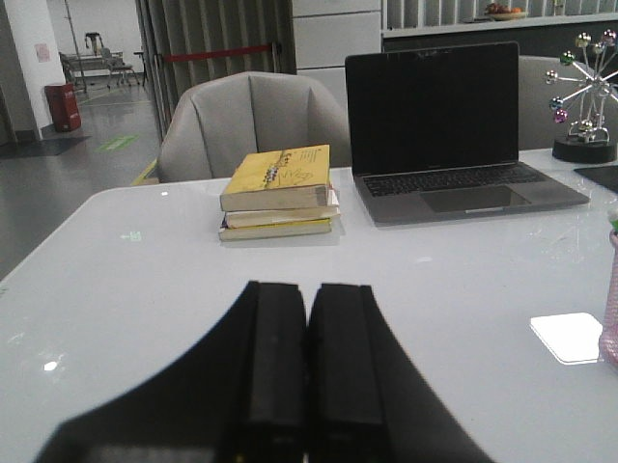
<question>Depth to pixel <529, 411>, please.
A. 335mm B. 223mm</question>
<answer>A. 335mm</answer>
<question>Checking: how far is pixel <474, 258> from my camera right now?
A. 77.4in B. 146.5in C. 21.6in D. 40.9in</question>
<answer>C. 21.6in</answer>
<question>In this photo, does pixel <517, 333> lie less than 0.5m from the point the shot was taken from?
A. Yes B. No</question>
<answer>A. Yes</answer>
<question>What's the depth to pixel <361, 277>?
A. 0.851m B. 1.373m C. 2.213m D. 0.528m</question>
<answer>D. 0.528m</answer>
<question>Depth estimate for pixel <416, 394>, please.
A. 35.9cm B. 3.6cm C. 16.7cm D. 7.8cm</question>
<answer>D. 7.8cm</answer>
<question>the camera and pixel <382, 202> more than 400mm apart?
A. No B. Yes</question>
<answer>B. Yes</answer>
